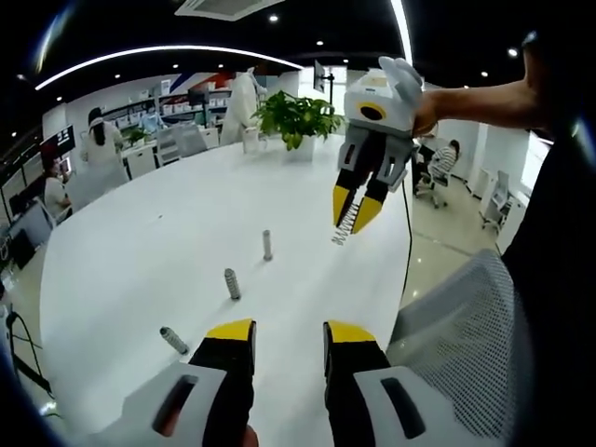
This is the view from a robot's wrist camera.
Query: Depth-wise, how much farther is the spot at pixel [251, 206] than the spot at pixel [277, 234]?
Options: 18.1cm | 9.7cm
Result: 9.7cm
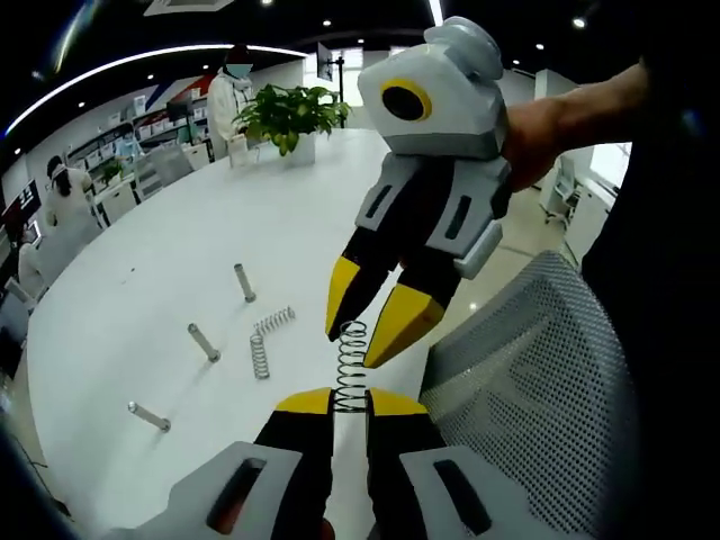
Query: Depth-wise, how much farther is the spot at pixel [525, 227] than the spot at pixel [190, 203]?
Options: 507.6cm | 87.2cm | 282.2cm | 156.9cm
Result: 156.9cm
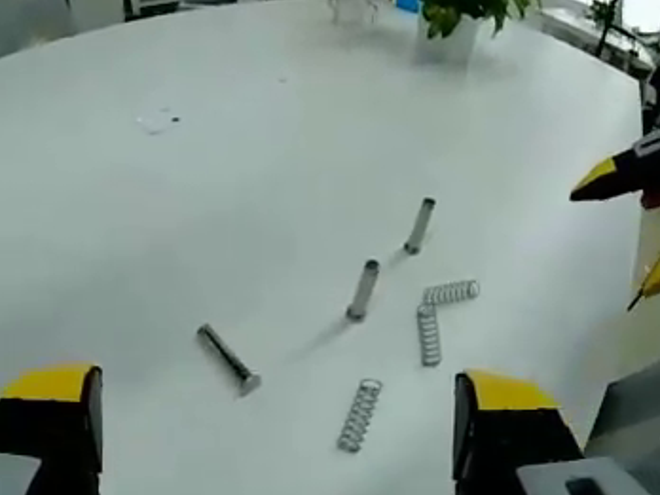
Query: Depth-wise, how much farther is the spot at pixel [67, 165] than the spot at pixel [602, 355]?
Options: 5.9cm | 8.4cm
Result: 8.4cm
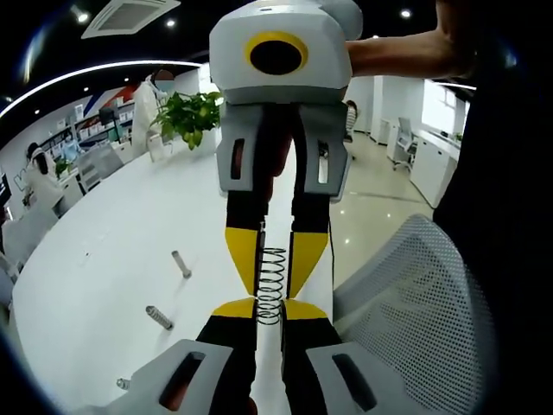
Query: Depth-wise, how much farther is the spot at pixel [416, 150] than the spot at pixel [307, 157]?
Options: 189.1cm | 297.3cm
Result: 189.1cm
